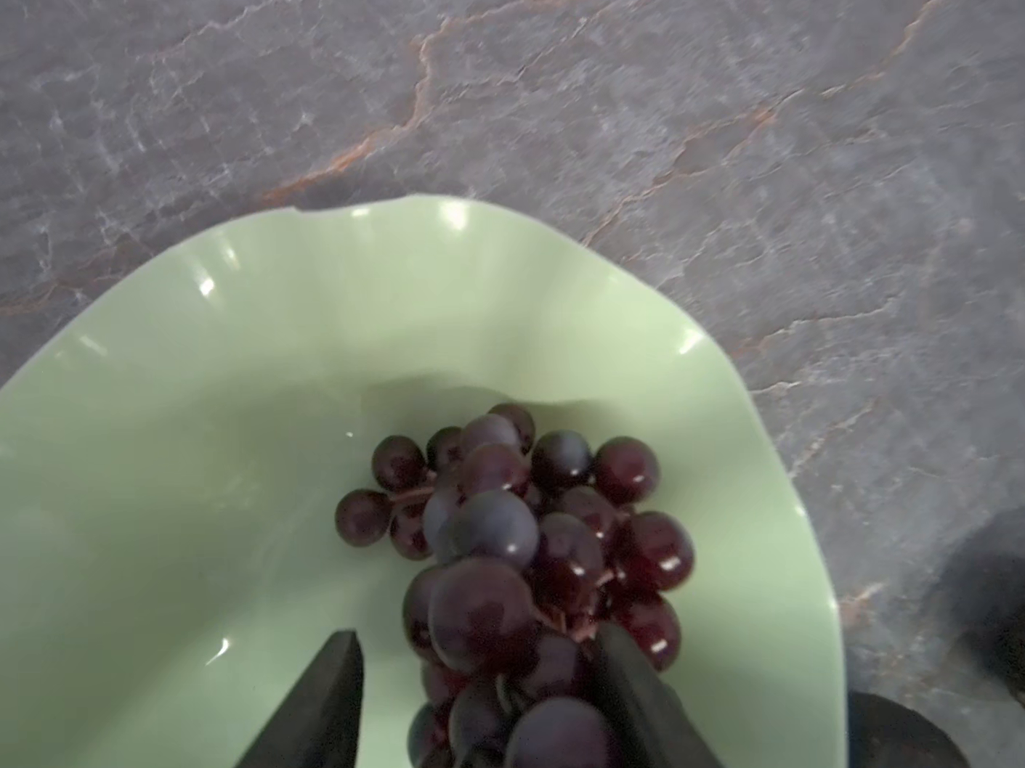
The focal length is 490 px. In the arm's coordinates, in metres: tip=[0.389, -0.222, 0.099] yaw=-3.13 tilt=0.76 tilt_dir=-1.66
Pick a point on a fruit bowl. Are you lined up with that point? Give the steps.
Fruit bowl: pixel (123, 528)
Where the gripper would land if it went straight down: (462, 665)
Gap right in the picture: about -0.091 m
Gap up in the picture: about 0.025 m
Picture right, in the arm's axes = (cos(yaw), sin(yaw)) = (cos(-3.13), sin(-3.13)) = (-1.000, -0.012)
Picture up, in the arm's axes = (-sin(yaw), cos(yaw)) = (0.012, -1.000)
Move = gap right * picture right + gap up * picture up = -0.091 * (-1.000, -0.012) + 0.025 * (0.012, -1.000) = (0.091, -0.024) m
Goal = tip + move = (0.389, -0.222) + (0.091, -0.024) = (0.480, -0.246) m
Distance to move = sqrt(0.091^2 + (-0.024)^2) = 0.094 m
Lined up (within 0.02 m)? 0.094 >= 0.02, so no
